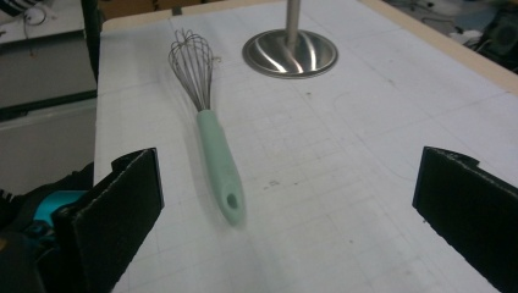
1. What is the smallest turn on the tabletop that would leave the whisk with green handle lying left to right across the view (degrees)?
75
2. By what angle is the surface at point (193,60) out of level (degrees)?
0
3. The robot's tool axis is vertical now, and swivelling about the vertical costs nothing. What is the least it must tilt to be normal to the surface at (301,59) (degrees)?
8
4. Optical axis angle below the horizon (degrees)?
48
